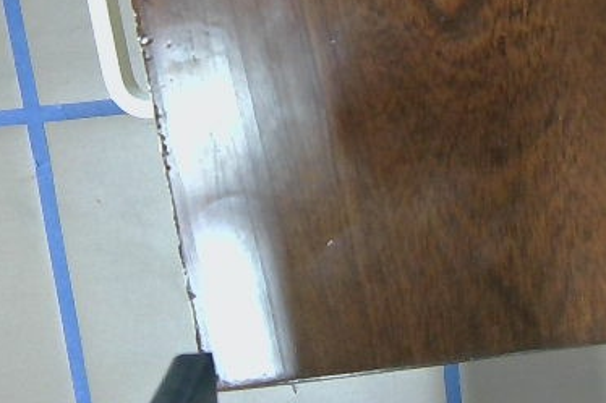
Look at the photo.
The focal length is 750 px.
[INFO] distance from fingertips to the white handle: 20 centimetres
